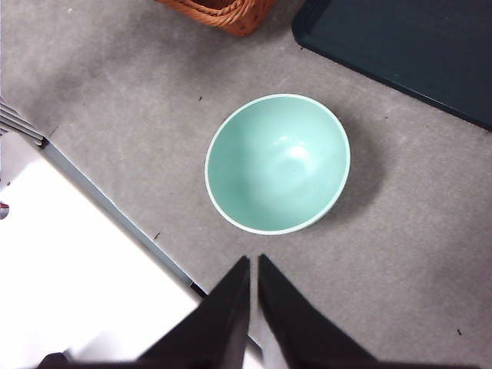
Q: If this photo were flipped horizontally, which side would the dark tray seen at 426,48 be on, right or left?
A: left
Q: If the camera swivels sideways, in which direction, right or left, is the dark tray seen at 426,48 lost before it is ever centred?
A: left
